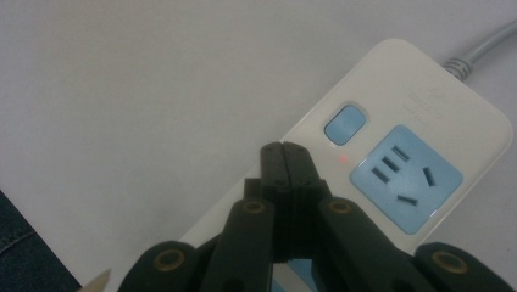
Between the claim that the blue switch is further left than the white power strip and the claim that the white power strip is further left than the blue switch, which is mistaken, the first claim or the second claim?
the second claim

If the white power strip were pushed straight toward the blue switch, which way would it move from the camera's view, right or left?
left

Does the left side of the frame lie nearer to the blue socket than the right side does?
no

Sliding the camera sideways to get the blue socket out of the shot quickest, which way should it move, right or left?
left

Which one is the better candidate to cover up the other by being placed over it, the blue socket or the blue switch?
the blue socket

